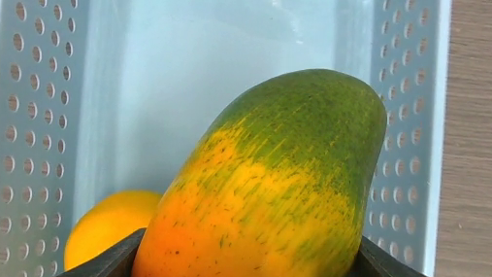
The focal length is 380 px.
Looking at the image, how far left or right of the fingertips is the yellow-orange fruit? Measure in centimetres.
The off-center distance of the yellow-orange fruit from the gripper centerline is 7.2cm left.
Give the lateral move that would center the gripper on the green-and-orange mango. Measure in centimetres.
The lateral offset of the green-and-orange mango from the gripper fingertips is 0.6cm right.
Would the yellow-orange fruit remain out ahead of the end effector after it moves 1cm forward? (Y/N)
Y
